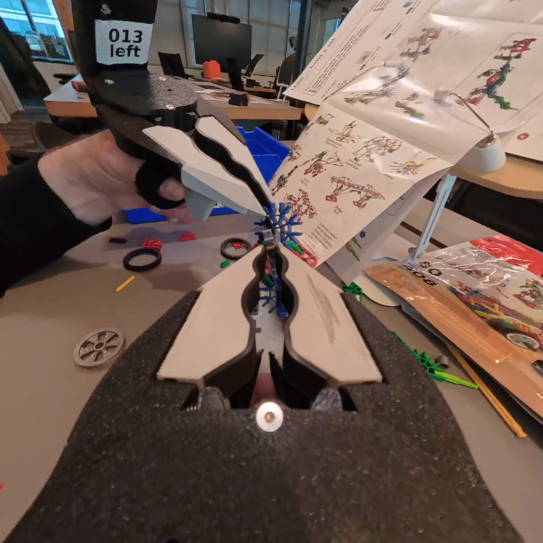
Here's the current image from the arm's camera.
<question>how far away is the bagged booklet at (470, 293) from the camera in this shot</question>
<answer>About 30.0 centimeters.</answer>
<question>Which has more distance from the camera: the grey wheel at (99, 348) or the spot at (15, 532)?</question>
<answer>The grey wheel at (99, 348), I'd say.</answer>
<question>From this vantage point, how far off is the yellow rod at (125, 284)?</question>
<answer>Maybe 26.7 centimeters.</answer>
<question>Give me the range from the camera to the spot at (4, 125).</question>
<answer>Estimated at 324.2 centimeters.</answer>
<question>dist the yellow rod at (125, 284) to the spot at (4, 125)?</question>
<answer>I'd say 513.7 centimeters.</answer>
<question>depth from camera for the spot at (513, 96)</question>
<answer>Estimated at 19.2 centimeters.</answer>
